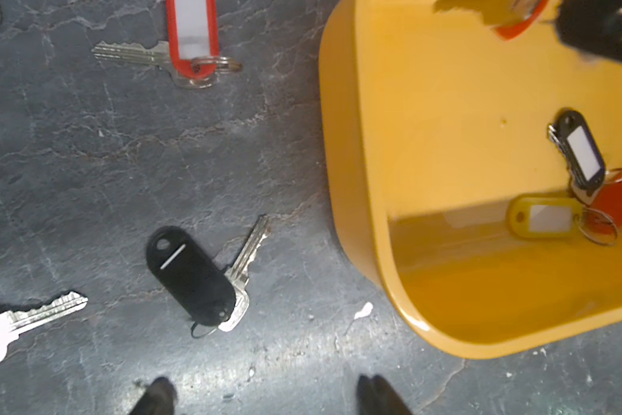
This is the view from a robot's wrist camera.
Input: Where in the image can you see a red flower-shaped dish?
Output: Can't see any red flower-shaped dish
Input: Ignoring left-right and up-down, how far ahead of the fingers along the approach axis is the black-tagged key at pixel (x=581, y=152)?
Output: 6.0 inches
